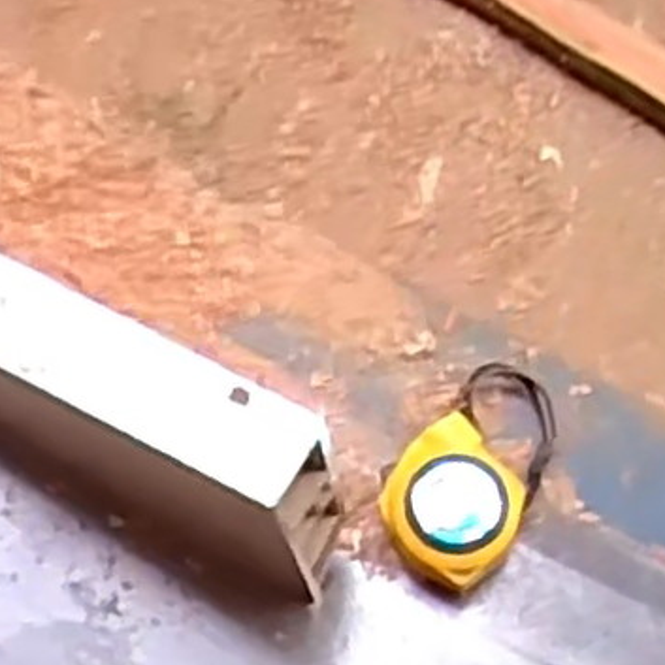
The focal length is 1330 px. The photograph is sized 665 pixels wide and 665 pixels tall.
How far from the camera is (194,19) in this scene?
1.576m

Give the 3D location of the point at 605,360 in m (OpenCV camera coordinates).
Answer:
(0.282, 0.028, 1.357)

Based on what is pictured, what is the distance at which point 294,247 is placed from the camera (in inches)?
23.66

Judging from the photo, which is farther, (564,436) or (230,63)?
(230,63)

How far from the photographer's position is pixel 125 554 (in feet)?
1.835

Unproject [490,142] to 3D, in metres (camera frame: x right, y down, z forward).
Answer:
(0.172, -0.205, 1.455)

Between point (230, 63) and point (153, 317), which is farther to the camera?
point (230, 63)

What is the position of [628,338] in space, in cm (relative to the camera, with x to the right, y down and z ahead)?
(30.5, 0.5, 135.5)

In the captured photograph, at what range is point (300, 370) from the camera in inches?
22.85

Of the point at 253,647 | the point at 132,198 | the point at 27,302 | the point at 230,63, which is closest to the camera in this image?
the point at 27,302

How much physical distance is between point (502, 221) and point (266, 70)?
315 millimetres

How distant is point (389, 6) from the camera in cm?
153.4

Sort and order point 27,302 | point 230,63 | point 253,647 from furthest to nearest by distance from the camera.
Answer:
point 230,63 > point 253,647 > point 27,302

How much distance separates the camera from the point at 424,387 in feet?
1.888

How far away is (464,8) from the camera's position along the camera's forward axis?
5.018 ft

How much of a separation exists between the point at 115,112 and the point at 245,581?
98.7 cm

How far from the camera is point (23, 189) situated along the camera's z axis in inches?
24.30

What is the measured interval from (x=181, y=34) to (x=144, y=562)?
43.53 inches

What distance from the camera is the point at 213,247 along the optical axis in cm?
60.1

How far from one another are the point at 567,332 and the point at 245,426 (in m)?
1.001

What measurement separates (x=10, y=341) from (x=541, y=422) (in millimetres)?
233

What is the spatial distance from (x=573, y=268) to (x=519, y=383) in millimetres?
852
